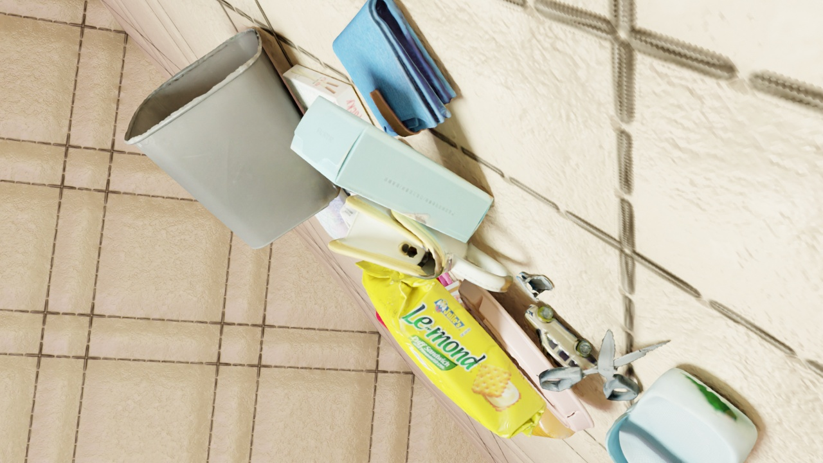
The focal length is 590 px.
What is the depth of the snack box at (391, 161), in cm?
50.1
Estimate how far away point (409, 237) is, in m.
0.576
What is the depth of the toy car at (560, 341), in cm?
61.3
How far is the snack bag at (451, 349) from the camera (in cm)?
67.4
